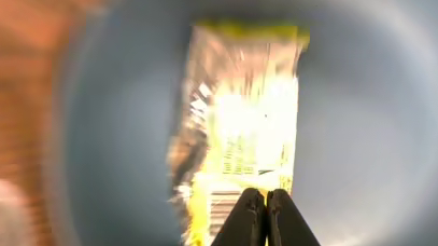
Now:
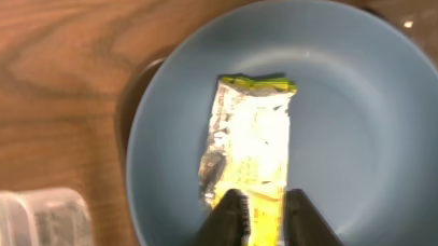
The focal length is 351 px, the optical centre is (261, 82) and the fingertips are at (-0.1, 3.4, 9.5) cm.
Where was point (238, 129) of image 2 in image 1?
[224, 96]
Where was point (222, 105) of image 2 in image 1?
[199, 60]
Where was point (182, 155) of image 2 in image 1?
[144, 134]
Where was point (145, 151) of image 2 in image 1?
[91, 134]
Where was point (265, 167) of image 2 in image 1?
[264, 151]
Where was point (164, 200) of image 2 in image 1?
[119, 197]
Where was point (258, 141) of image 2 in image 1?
[254, 113]
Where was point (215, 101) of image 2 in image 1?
[190, 55]
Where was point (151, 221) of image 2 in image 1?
[98, 226]
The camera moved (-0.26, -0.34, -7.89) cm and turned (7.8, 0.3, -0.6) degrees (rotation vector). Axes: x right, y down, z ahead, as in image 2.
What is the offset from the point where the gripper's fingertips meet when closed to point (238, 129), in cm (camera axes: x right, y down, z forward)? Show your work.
In image 1: (224, 96)
Lens distortion: small
Corrected for the turn = (224, 96) rotated by (-7.8, -0.3, 0.6) degrees = (221, 144)
Disparity in x = 221 − 238 = -17 px
Pixels from centre = 221 − 261 = -40 px
Depth = (focal length × move right − pixels from centre × move ahead) / disparity = (351 × (-0.26) − (-40) × (-7.89)) / (-17) = (-91.26 − 315.6) / (-17) = -406.86 / (-17) = 23.9 cm
Right of the camera = (x − centre x) × depth / focal length = (238 − 261) × 23.9 / 351 = -1.6 cm
Down from the camera = (y − centre y) × depth / focal length = (129 − 82) × 23.9 / 351 = 3.2 cm
From the fingertips = (right, down, depth) − fingertips = (-1.6, 3.2, 23.9) − (-0.1, 3.4, 9.5) = (-1.5, -0.2, 14.4) cm
Would the fingertips close on that exact spot? no
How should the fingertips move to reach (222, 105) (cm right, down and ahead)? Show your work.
In image 1: (199, 60)
Lens distortion: small
Corrected for the turn = (199, 60) rotated by (-7.8, -0.3, 0.6) degrees = (197, 107)
Disparity in x = 197 − 222 = -25 px
Pixels from centre = 197 − 261 = -64 px
Depth = (focal length × move right − pixels from centre × move ahead) / disparity = (351 × (-0.26) − (-64) × (-7.89)) / (-25) = (-91.26 − 504.96) / (-25) = -596.22 / (-25) = 23.8 cm
Right of the camera = (x − centre x) × depth / focal length = (222 − 261) × 23.8 / 351 = -2.6 cm
Down from the camera = (y − centre y) × depth / focal length = (105 − 82) × 23.8 / 351 = 1.6 cm
From the fingertips = (right, down, depth) − fingertips = (-2.6, 1.6, 23.8) − (-0.1, 3.4, 9.5) = (-2.5, -1.8, 14.3) cm
Would the fingertips close on that exact spot? no
